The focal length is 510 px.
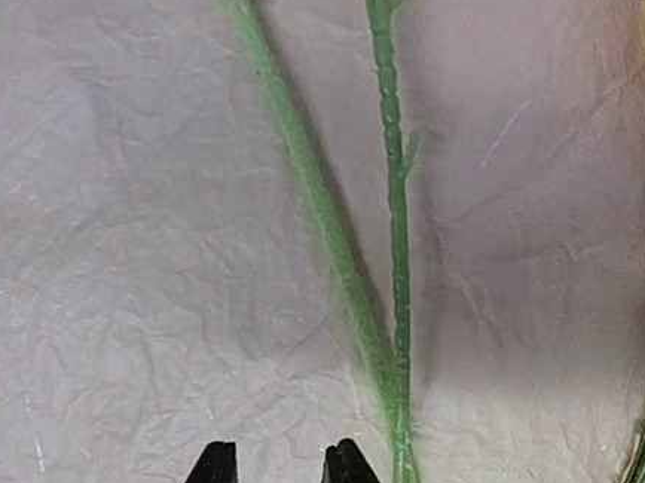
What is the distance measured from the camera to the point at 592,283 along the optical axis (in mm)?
149

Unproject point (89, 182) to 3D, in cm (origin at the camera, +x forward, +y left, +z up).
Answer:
(16.7, 8.3, 2.1)

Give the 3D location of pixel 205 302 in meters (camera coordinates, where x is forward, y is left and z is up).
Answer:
(0.162, 0.038, -0.020)

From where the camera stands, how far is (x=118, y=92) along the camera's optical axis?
0.166 meters

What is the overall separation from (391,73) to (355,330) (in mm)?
83

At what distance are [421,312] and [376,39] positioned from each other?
8.9cm

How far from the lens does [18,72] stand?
0.560 ft

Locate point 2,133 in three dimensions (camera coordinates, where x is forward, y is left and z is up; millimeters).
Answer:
(172, 129, 42)

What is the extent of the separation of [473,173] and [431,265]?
0.104 ft

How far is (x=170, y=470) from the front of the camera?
0.163 m

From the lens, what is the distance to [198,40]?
0.164 metres

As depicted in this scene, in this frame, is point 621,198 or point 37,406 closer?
point 621,198

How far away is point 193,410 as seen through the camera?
162mm

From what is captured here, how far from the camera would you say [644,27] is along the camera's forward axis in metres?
0.147

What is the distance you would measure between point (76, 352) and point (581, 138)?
191 mm

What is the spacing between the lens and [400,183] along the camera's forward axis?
15.6 cm

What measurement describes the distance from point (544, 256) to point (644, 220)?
39 mm

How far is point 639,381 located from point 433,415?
0.074 m

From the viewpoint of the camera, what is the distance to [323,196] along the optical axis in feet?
0.522
